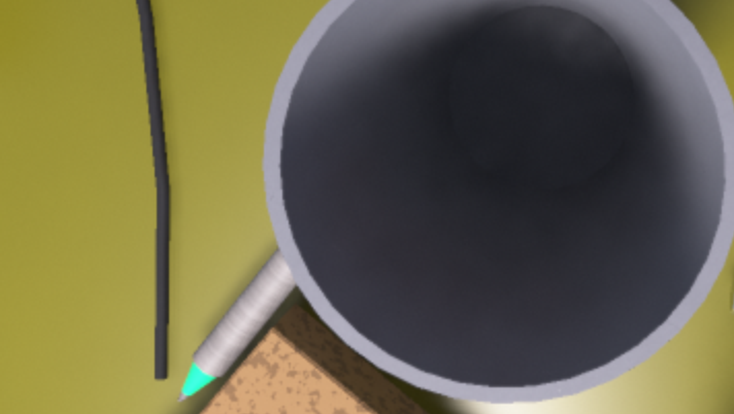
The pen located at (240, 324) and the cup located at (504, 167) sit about 89 mm from each other.
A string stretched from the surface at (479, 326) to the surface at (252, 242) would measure 118 mm.
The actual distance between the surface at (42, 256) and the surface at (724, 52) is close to 211 mm.
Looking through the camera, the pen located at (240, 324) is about 290 mm away.
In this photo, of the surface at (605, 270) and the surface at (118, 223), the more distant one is the surface at (118, 223).
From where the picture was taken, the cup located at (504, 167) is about 267 mm away.
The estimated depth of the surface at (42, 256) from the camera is 312 mm.
